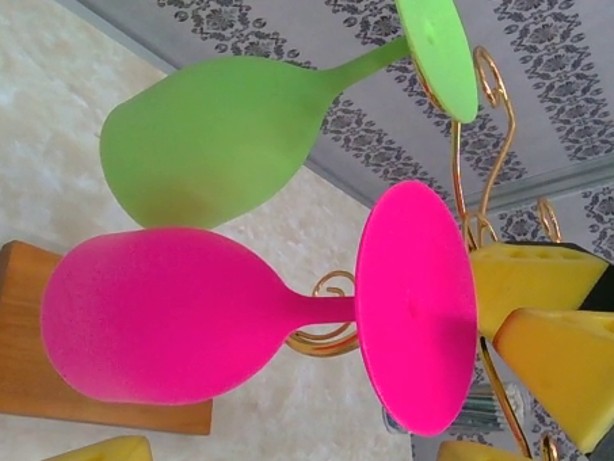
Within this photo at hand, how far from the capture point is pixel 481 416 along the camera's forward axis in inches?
27.92

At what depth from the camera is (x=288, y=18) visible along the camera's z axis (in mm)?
581

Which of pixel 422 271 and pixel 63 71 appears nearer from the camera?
pixel 422 271

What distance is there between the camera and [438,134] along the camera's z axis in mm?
796

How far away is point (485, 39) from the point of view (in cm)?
62.1

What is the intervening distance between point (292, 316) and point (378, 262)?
0.184 ft

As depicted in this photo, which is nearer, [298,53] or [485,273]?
[485,273]

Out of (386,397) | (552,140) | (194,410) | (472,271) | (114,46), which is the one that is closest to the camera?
(386,397)

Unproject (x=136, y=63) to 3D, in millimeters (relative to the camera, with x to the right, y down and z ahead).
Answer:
(-176, -171, 554)

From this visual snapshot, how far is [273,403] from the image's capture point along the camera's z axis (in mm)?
594

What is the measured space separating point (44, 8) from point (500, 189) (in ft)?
2.423

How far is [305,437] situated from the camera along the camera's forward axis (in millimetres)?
626

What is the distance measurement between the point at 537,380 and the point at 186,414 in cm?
37.6

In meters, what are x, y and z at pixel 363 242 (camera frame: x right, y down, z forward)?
(0.015, 0.003, 0.140)

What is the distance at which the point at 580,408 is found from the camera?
0.145 meters

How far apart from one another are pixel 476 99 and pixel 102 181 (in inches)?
14.13

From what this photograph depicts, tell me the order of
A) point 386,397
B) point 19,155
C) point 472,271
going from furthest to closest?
point 19,155 > point 472,271 > point 386,397

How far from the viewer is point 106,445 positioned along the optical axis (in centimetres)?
8.2

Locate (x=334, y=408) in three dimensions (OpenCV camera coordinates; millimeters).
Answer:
(36, 235, 690)

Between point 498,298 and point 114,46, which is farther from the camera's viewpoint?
point 114,46

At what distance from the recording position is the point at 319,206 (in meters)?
0.785

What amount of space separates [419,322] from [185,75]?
0.536ft

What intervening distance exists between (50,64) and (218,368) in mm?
383
